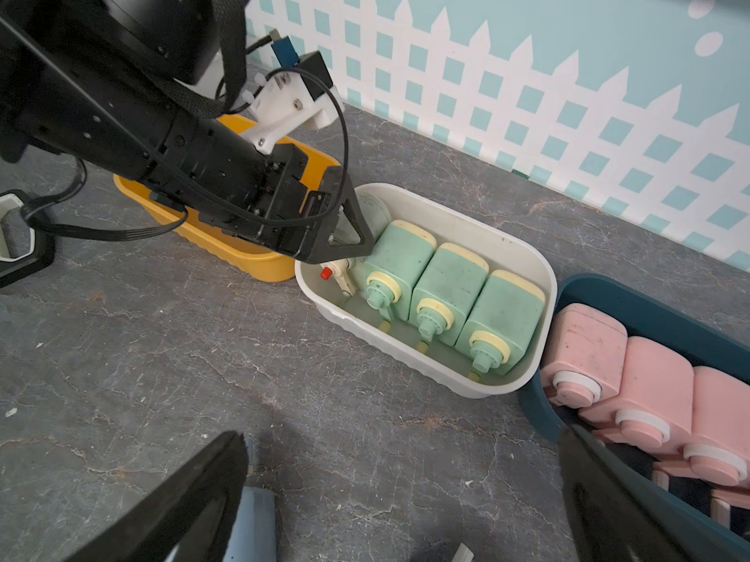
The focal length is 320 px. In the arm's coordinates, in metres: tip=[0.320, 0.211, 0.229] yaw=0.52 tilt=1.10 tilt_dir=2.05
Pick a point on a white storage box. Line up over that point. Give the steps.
White storage box: pixel (505, 251)
Where the gripper would land: (380, 500)
Gap right in the picture ≈ 0.129 m
Gap up in the picture ≈ 0.218 m
Picture right, in the arm's axes = (cos(yaw), sin(yaw)) = (cos(0.52), sin(0.52)) = (0.868, 0.497)
Picture up, in the arm's axes = (-sin(yaw), cos(yaw)) = (-0.497, 0.868)
Move = gap right * picture right + gap up * picture up = 0.129 * (0.868, 0.497) + 0.218 * (-0.497, 0.868) = (0.004, 0.253) m
New position = tip + move = (0.320, 0.211) + (0.004, 0.253) = (0.324, 0.464) m
Length of the move = sqrt(0.004^2 + 0.253^2) = 0.253 m
Lined up before moving (within 0.02 m)? 0.253 >= 0.02, so no
